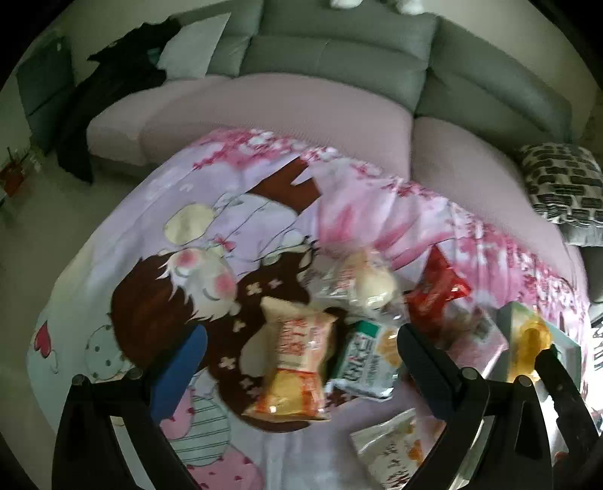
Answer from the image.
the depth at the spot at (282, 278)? Approximately 228 mm.
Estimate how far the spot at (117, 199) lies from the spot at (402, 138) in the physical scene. I'd say 1131 mm.
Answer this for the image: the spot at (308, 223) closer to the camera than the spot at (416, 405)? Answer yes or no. No
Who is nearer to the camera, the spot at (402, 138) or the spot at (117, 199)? The spot at (402, 138) is closer.
